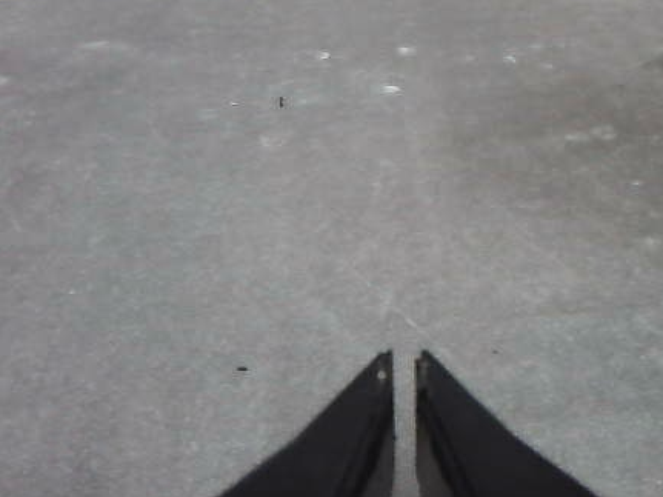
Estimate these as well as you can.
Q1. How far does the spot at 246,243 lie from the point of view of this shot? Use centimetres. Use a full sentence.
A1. Looking through the camera, the spot at 246,243 is about 35.2 cm away.

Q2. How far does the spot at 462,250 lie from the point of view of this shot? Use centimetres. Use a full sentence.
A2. Looking through the camera, the spot at 462,250 is about 33.3 cm away.

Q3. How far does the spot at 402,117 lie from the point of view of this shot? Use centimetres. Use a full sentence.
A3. Looking through the camera, the spot at 402,117 is about 44.9 cm away.

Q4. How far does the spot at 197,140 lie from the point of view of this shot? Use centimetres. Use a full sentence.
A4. Looking through the camera, the spot at 197,140 is about 44.2 cm away.

